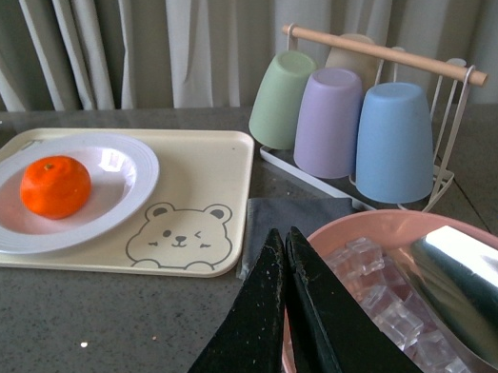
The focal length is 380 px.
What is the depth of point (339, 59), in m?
0.487
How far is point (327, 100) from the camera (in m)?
0.383
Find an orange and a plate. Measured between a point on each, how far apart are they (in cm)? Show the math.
Orange: at (55, 185), depth ≈ 41.6 cm
Plate: at (121, 164), depth ≈ 51.2 cm
Difference in the image plane ≈ 4.5 cm
Depth difference = 51.2 − 41.6 = 9.6 cm
Total distance = √(difference in the image plane² + depth difference²) = √(4.5² + 9.6²) = 10.6 cm
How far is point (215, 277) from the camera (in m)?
0.373
